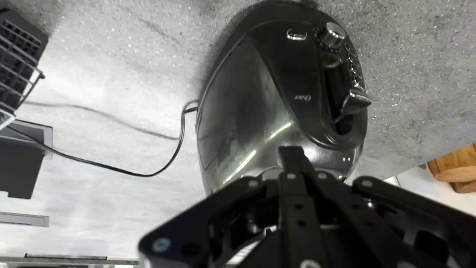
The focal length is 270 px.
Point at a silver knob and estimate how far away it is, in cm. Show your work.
Pixel: (332, 35)
Edge pixels: (323, 29), (342, 43)
Apparent size = sqrt((342 - 323)**2 + (43 - 29)**2) = 24 px
Actual size ~ 2.3 cm
Distance = focal length * actual size / apparent size = 270 * 2.3 / 24 = 25.9 cm
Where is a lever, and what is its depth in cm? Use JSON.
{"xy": [355, 102], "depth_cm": 25.1}
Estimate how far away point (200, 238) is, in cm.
8.9
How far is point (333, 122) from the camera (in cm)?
24.5
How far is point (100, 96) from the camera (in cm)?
42.3
